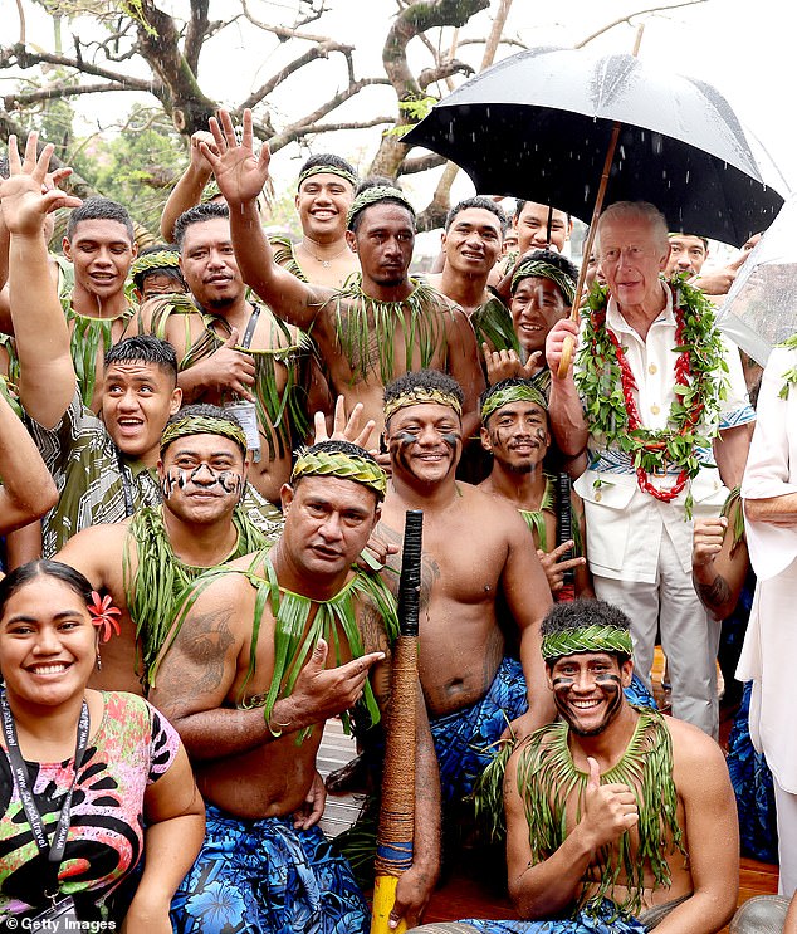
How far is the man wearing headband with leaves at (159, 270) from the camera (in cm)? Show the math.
Endpoints: (130, 278), (180, 267)
Physical size ≈ 22.9 cm
Apparent size = √((180 − 130)² + (278 − 267)²) = 51 px
Focal length ≈ 1200 px
Depth = focal length × physical size ÷ apparent size = 1200 × 22.9 ÷ 51 = 538.8 cm
